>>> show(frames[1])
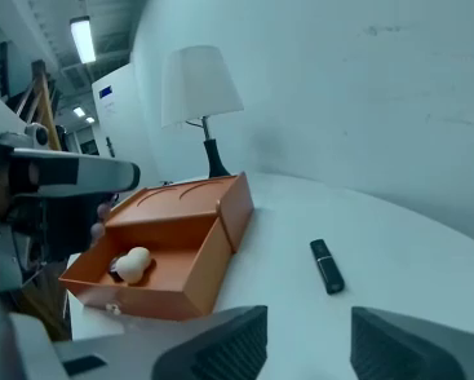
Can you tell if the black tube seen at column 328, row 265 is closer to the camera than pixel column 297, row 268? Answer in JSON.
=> {"estimate": true}
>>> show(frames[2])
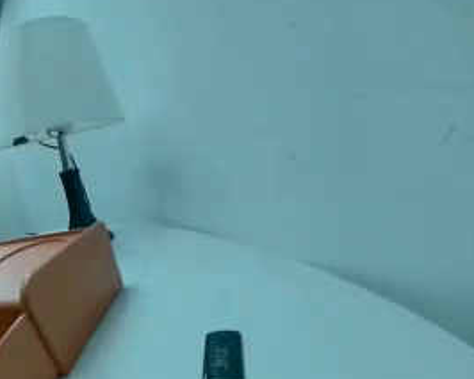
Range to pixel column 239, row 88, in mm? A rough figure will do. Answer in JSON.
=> {"estimate_mm": 360}
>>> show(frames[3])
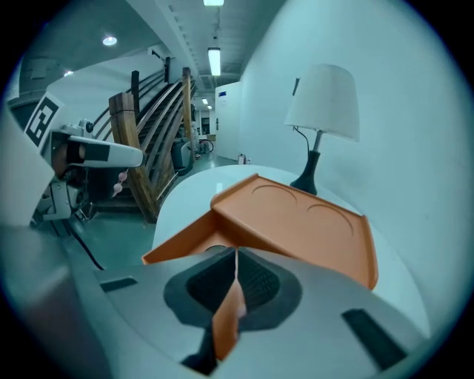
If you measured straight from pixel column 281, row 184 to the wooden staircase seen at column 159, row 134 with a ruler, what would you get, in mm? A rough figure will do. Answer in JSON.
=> {"estimate_mm": 1707}
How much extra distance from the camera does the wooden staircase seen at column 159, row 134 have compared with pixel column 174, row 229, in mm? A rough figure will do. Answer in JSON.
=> {"estimate_mm": 1028}
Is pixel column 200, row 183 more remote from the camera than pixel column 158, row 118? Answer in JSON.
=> {"estimate": false}
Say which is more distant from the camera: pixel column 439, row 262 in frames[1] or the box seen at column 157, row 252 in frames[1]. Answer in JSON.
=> {"estimate": "box seen at column 157, row 252 in frames[1]"}
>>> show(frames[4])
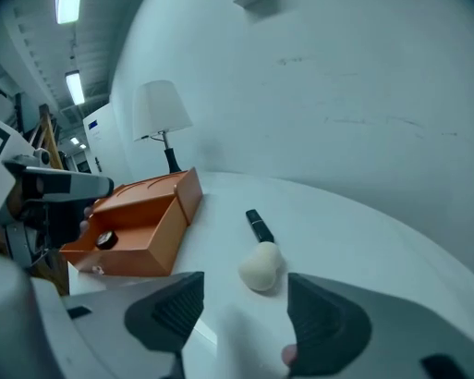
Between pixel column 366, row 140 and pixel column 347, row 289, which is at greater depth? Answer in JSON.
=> {"estimate": "pixel column 366, row 140"}
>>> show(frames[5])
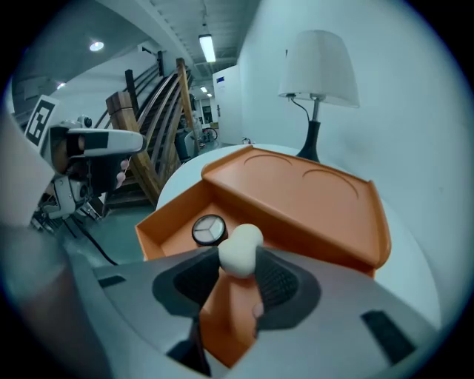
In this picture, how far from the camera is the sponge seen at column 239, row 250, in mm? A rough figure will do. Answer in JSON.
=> {"estimate_mm": 100}
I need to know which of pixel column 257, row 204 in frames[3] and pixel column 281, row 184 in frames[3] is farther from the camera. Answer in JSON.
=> {"estimate": "pixel column 281, row 184 in frames[3]"}
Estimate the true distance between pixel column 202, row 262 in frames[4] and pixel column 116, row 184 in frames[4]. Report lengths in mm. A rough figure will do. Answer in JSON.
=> {"estimate_mm": 3315}
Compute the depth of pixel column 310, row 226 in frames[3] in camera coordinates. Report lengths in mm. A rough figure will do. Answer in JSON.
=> {"estimate_mm": 137}
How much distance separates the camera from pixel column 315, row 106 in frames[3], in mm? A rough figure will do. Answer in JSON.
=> {"estimate_mm": 177}
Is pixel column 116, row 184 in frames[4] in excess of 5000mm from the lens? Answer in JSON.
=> {"estimate": false}
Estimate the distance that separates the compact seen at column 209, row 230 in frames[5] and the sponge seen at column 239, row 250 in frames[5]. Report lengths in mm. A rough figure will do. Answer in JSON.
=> {"estimate_mm": 64}
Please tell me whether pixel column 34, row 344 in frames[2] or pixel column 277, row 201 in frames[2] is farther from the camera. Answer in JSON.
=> {"estimate": "pixel column 277, row 201 in frames[2]"}
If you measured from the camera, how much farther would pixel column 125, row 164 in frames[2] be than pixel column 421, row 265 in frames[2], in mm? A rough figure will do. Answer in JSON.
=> {"estimate_mm": 378}
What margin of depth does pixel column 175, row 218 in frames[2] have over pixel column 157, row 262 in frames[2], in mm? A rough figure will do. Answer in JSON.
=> {"estimate_mm": 159}
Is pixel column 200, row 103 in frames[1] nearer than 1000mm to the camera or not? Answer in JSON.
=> {"estimate": true}
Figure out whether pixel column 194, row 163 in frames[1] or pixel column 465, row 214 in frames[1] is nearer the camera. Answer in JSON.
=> {"estimate": "pixel column 465, row 214 in frames[1]"}
